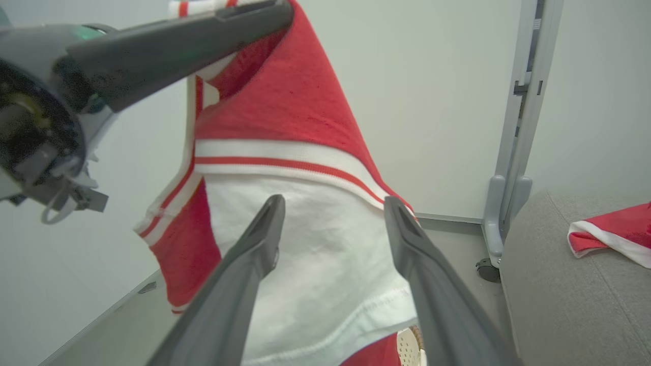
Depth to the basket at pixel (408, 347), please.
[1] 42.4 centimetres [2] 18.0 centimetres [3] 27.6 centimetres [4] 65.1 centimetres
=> 1
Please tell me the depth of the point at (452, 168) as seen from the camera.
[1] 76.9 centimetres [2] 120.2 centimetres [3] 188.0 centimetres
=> 1
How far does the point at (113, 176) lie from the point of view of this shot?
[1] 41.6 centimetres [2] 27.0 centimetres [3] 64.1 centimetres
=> 3
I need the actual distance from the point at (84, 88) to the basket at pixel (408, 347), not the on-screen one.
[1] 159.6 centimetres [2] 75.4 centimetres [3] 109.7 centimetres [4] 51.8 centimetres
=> 4
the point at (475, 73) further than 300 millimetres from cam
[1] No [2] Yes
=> 2
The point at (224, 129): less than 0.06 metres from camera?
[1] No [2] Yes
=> 1
